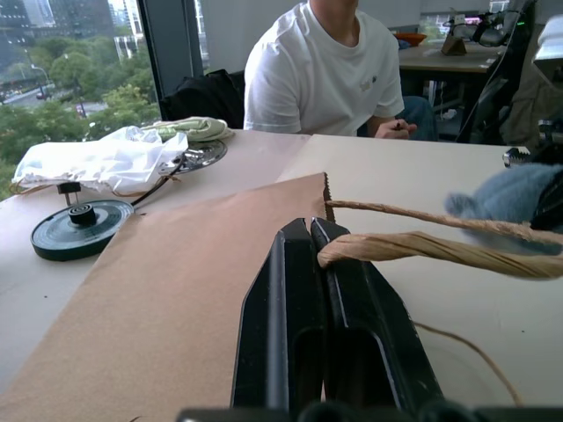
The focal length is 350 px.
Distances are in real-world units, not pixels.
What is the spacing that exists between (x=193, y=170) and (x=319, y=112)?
16.79 inches

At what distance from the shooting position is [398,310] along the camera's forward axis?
6.2cm

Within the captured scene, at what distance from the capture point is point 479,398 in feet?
0.74

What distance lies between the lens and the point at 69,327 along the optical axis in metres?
0.22

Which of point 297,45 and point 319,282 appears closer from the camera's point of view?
point 319,282

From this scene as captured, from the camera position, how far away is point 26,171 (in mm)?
501

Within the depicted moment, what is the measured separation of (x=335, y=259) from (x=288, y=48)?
0.83m

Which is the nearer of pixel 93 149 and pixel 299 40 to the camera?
pixel 93 149

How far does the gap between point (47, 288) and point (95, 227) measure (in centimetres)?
8.4

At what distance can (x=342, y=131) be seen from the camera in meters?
0.89

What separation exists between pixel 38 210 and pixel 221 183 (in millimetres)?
246

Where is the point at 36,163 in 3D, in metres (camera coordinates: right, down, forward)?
(-0.361, -0.079, 0.512)

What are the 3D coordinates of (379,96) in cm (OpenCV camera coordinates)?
(26.2, -31.3, 90.4)

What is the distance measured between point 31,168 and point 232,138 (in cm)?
35.2

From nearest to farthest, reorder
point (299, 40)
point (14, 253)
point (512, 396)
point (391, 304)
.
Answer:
point (391, 304), point (512, 396), point (14, 253), point (299, 40)

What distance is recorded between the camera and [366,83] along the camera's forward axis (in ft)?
2.83

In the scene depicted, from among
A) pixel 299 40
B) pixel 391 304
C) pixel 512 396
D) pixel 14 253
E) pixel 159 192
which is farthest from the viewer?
pixel 299 40

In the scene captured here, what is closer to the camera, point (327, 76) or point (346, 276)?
point (346, 276)

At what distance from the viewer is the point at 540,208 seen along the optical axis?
0.19 m

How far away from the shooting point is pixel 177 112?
880mm

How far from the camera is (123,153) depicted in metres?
0.51

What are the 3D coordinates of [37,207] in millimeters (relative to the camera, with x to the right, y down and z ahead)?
(-328, -12, 467)

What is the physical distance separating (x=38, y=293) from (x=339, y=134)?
744 millimetres
